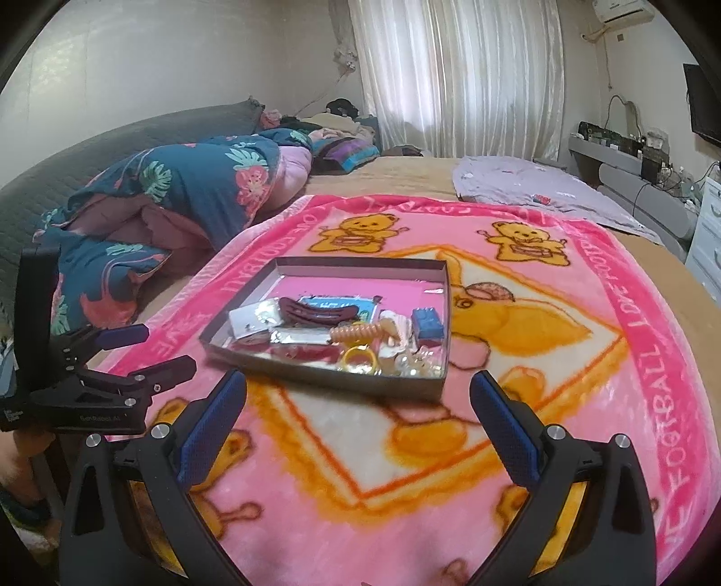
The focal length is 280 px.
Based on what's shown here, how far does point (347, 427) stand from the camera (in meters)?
0.244

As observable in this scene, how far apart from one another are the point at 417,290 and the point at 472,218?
337 mm

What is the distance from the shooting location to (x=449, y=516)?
15.5 centimetres

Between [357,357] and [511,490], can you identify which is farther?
[357,357]

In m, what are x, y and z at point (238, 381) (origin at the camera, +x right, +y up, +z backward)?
(-0.049, -0.035, -0.103)

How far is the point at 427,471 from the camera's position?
0.638ft

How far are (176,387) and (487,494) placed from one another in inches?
14.53

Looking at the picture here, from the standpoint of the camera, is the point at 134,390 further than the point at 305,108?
No

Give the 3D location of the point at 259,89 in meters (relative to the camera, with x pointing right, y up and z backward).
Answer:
(-0.882, 1.860, -1.850)

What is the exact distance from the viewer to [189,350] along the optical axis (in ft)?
1.161

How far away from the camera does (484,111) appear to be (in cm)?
196.1

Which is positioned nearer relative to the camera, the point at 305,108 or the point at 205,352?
the point at 205,352

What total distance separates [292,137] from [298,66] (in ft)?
6.750

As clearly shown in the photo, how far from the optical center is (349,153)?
129.6 centimetres

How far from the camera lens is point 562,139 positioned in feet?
6.077

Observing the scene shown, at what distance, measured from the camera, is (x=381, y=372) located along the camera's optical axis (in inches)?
11.08

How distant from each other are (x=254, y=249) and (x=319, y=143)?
101.3 centimetres
